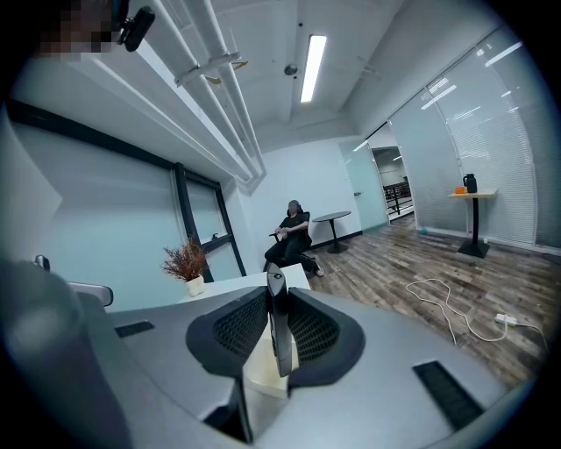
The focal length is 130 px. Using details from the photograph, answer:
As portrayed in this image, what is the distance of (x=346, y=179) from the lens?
114.50 inches

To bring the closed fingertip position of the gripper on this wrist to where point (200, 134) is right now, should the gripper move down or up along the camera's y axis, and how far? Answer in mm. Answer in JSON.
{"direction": "up", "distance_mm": 969}

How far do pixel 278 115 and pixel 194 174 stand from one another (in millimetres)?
2498

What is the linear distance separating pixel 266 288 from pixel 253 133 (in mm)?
1758

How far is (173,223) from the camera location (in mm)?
1001

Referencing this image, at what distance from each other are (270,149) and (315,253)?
2.646 meters

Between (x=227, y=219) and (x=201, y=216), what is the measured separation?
57.8 centimetres

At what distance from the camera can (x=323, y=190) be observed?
2.952m

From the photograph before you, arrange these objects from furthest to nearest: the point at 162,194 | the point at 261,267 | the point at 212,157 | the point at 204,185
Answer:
the point at 261,267, the point at 204,185, the point at 212,157, the point at 162,194

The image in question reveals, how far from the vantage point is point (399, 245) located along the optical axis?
1.830 metres

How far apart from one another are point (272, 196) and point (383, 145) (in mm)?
3041

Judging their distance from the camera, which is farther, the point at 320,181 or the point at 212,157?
the point at 320,181

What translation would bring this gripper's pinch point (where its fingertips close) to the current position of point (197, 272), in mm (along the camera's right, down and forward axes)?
(-386, 182, 443)

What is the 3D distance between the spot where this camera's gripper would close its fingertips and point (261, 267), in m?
2.293

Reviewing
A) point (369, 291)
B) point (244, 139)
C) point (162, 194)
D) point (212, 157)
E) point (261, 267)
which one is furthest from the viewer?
point (244, 139)

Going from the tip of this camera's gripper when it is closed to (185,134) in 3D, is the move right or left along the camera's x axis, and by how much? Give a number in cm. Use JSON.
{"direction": "left", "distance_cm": 78.4}

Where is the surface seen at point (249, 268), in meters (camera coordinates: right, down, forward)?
(-0.519, 0.770, 2.123)

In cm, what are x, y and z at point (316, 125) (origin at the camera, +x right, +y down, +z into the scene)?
(90.7, -247.0, 286.1)

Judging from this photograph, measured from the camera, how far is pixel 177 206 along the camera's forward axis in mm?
1069

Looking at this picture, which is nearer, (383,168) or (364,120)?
(364,120)

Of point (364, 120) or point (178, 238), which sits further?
point (364, 120)

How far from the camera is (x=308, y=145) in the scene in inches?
114.57

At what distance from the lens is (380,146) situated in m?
2.548

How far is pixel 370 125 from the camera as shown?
2.335m

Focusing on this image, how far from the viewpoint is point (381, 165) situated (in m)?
2.790

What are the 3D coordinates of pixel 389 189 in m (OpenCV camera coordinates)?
(3.020, -0.916, 2.990)

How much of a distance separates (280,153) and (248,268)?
2624mm
